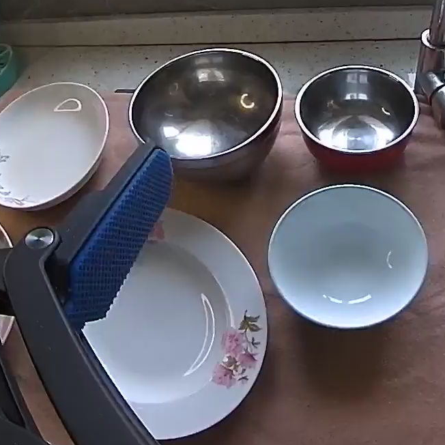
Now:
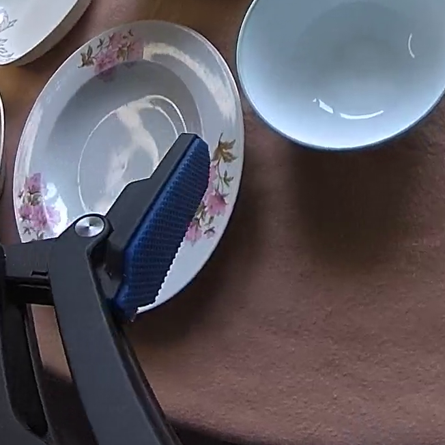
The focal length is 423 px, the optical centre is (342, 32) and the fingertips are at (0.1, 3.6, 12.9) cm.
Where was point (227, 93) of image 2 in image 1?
[249, 279]
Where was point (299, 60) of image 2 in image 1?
[306, 262]
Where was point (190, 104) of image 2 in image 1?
[213, 284]
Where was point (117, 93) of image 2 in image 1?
[138, 264]
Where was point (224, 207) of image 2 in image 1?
[254, 363]
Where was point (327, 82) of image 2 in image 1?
[327, 277]
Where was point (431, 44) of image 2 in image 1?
[404, 260]
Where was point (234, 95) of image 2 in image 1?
[255, 279]
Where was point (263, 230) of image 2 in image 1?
[278, 377]
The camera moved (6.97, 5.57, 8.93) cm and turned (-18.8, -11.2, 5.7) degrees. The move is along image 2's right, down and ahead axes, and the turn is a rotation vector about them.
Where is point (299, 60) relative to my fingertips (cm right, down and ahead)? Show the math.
Same point in image 1: (306, 262)
Lens distortion: large, but it has little effect on this depth
Corrected for the turn = (306, 262) rotated by (18.8, 11.2, -5.7) degrees = (403, 104)
Disparity in x = 403 − 299 = 104 px
Pixels from centre = 403 − 342 = 61 px
Depth = (focal length × move right − pixels from centre × move ahead) / disparity = (423 × 6.97 − 61 × 8.93) / 104 = (2948.31 − 544.73) / 104 = 2403.58 / 104 = 23.1 cm
Right of the camera = (x − centre x) × depth / focal length = (299 − 342) × 23.1 / 423 = -2.3 cm
Down from the camera = (y − centre y) × depth / focal length = (60 − 32) × 23.1 / 423 = 1.5 cm
Offset = (right, down, depth) − fingertips = (-2.3, 1.5, 23.1) − (0.1, 3.6, 12.9) = (-2.4, -2.1, 10.2) cm
Would closing now pinch that exact spot? no
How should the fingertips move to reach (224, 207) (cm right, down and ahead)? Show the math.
Same point in image 1: (254, 363)
Lens distortion: large, but it has little effect on this depth
Corrected for the turn = (254, 363) rotated by (18.8, 11.2, -5.7) degrees = (367, 179)
Disparity in x = 367 − 224 = 143 px
Pixels from centre = 367 − 342 = 25 px
Depth = (focal length × move right − pixels from centre × move ahead) / disparity = (423 × 6.97 − 25 × 8.93) / 143 = (2948.31 − 223.25) / 143 = 2725.06 / 143 = 19.1 cm
Right of the camera ≈ -5.8 cm
Down from the camera ≈ 8.7 cm
Offset = (right, down, depth) − fingertips = (-5.8, 8.7, 19.1) − (0.1, 3.6, 12.9) = (-5.9, 5.1, 6.2) cm
Would closing now pinch that exact spot? no
